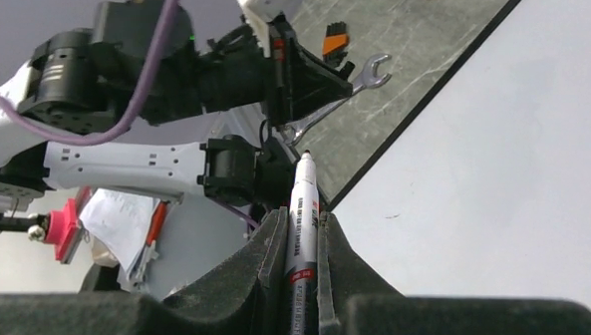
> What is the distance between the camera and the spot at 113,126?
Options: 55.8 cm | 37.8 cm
37.8 cm
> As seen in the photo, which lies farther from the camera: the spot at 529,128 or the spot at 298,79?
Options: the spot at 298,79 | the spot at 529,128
the spot at 298,79
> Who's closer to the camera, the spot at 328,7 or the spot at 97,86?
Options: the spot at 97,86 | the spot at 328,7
the spot at 97,86
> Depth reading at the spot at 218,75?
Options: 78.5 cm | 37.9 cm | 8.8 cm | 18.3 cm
37.9 cm
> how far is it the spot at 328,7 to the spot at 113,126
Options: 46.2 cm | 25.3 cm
46.2 cm
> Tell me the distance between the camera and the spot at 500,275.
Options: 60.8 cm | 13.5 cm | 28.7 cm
28.7 cm
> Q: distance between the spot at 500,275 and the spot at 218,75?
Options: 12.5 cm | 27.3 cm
27.3 cm
